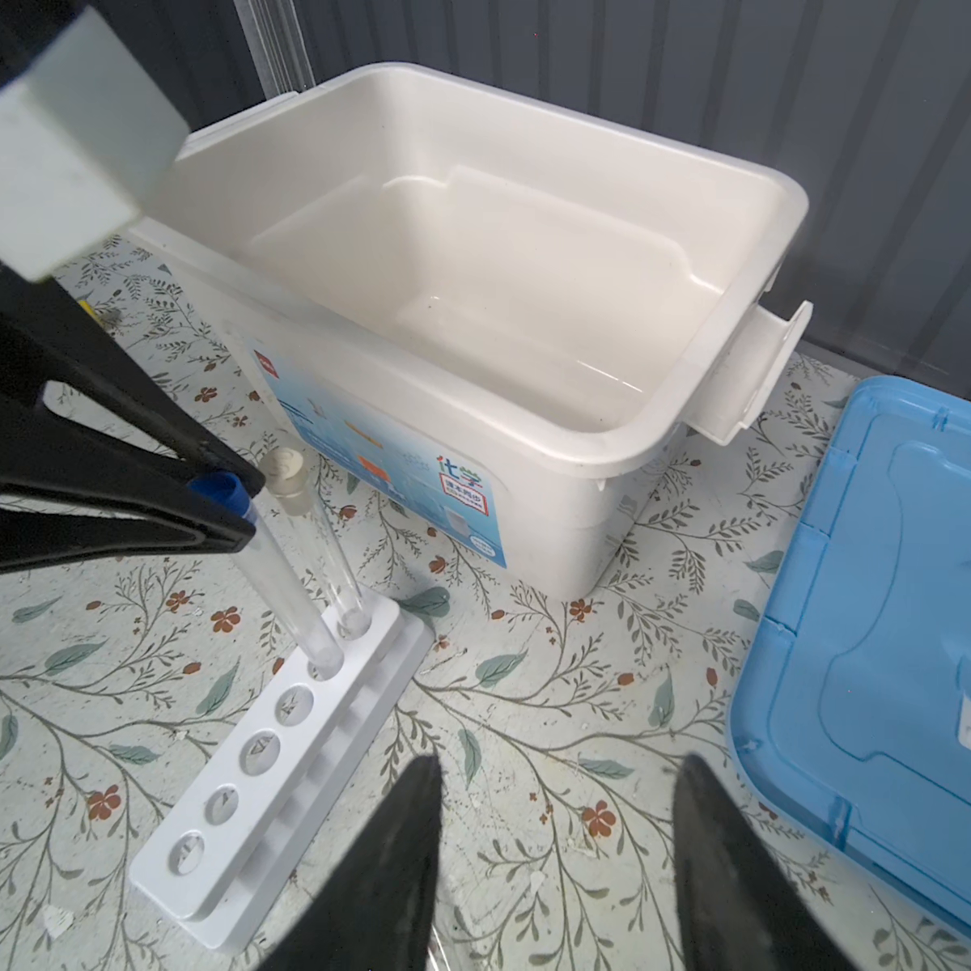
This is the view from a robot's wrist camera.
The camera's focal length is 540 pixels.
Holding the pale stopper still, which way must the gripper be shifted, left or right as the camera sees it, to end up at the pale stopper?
left

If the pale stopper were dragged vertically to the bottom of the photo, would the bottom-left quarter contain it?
yes

